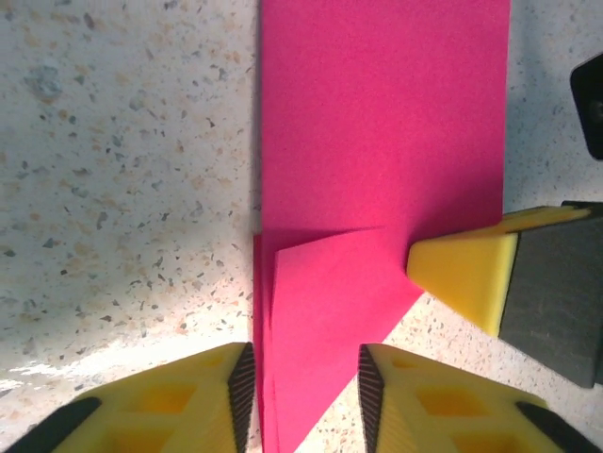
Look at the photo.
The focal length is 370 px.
Question: fingers to the creased magenta-pink paper sheet @ column 383, row 90 how far
Answer: 10.3 cm.

